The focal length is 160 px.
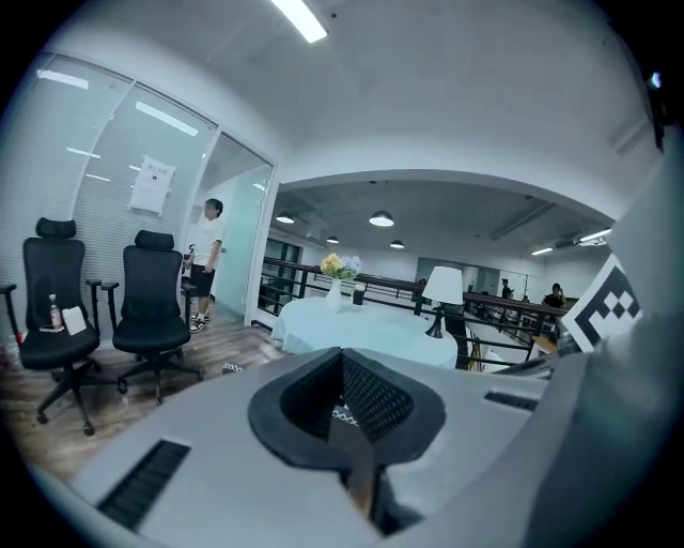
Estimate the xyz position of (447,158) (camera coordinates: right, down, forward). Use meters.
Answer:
(1.101, -1.163, 1.296)

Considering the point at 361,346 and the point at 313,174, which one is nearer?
the point at 361,346

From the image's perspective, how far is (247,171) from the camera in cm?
199.7

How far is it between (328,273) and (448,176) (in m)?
1.622

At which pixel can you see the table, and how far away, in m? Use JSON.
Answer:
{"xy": [353, 325], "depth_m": 0.755}

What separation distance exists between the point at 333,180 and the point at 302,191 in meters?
2.991

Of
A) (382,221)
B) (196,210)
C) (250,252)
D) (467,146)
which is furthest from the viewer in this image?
(382,221)

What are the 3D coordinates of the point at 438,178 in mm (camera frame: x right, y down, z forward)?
(1054, -1003, 1449)

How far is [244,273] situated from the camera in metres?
2.099

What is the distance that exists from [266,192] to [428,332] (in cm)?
247.0

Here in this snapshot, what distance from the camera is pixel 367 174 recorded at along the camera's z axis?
1.742 m

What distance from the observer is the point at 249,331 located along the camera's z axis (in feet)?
6.310

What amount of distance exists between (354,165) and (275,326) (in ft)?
6.280

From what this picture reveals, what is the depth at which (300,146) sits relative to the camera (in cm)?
218.4

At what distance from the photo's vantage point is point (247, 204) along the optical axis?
2178 millimetres

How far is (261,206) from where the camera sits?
2051 mm

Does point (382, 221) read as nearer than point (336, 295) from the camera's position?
No

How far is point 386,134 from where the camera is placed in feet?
5.237
